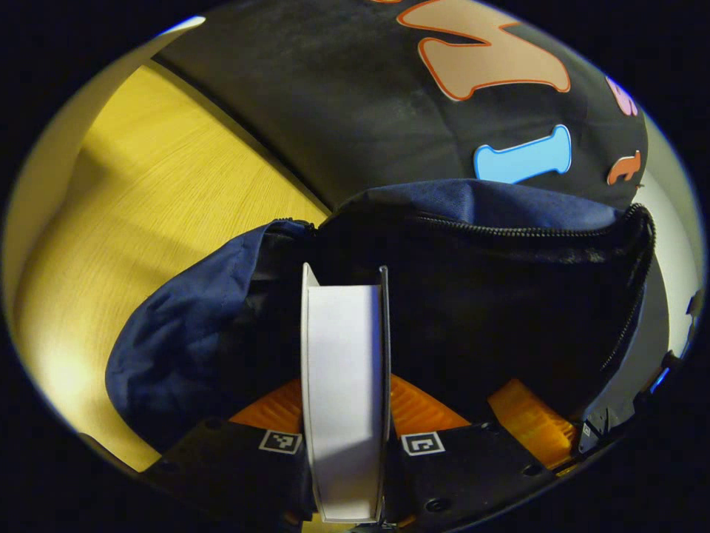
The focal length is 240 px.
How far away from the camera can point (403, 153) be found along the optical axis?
37.5cm

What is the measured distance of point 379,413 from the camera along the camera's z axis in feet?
0.257

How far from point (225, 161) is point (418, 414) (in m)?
0.387

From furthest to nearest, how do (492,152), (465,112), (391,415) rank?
(492,152) > (465,112) > (391,415)

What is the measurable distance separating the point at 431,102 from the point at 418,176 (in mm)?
176

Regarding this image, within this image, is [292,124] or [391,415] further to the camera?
[292,124]

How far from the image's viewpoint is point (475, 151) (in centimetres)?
35.6

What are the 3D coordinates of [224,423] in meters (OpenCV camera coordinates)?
(-0.050, 0.067, 0.061)

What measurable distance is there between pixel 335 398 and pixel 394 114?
407mm

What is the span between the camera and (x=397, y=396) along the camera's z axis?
9.4 centimetres

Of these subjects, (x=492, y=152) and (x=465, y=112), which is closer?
(x=465, y=112)

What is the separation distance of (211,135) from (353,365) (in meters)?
0.391

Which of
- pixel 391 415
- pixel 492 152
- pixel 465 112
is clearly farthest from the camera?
pixel 492 152

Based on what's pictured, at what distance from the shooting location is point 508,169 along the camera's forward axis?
0.382 metres

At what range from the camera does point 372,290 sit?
0.314 ft

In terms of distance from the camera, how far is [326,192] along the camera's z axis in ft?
1.551

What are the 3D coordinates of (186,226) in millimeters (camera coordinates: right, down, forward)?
(-177, -49, 201)

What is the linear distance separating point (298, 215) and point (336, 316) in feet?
1.196

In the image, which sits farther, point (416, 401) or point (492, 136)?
point (492, 136)

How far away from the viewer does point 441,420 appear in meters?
0.074

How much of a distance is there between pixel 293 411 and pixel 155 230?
21.5 centimetres

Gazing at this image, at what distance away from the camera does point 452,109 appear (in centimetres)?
27.9

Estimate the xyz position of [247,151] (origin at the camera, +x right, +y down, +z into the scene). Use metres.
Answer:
(-0.183, -0.225, 0.331)
